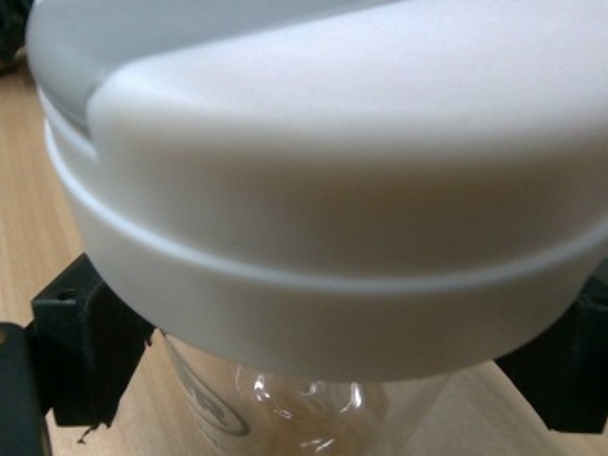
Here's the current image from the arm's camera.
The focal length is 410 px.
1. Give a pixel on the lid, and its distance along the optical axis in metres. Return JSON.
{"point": [358, 190], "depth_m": 0.04}
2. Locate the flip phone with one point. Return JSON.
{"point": null}
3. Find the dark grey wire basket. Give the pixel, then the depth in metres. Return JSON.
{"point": null, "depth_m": null}
